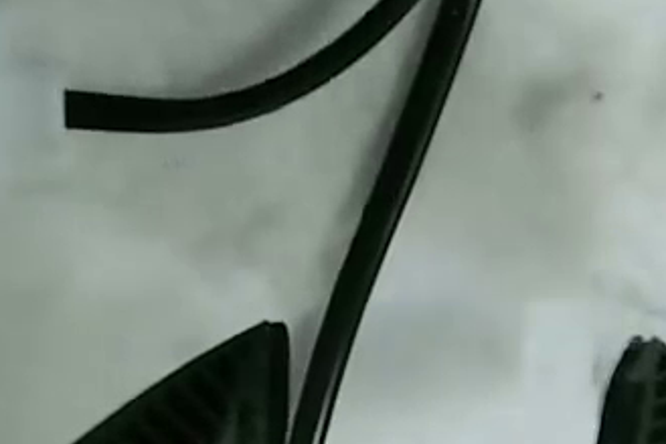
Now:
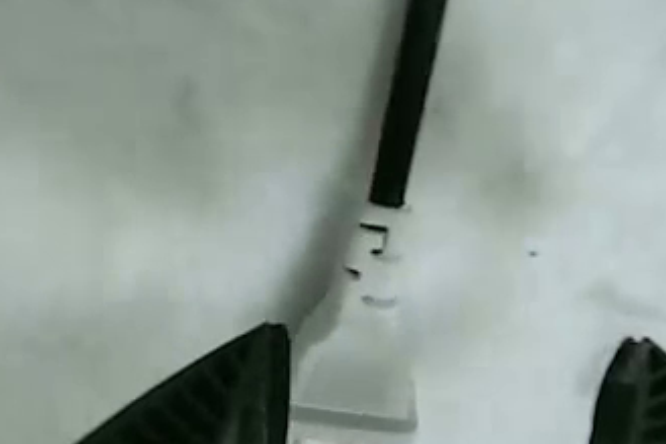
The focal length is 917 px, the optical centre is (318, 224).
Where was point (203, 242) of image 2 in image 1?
[552, 441]
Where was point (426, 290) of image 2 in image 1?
out of view
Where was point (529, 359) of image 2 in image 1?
out of view
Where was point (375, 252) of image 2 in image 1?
out of view
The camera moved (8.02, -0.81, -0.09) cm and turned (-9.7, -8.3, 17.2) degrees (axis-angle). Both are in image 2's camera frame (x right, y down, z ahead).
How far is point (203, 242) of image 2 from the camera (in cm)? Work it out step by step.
Same point in image 1: (552, 441)
Lens distortion: small
With the camera's turn undone = (552, 441) rotated by (9.7, 8.3, -17.2) degrees = (726, 190)
Parallax in x = 726 − 203 = 523 px
Pixels from centre = 726 − 318 = 408 px
Depth = (focal length × move right − pixels from centre × move ahead) / parallax = (917 × 8.02 − 408 × (-0.09)) / 523 = (7354.34 − (-36.72)) / 523 = 7391.06 / 523 = 14.1 cm
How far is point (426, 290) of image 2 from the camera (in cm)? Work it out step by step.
Same point in image 1: out of view, so can't triangulate
Estimated depth ≈ 14.5 cm
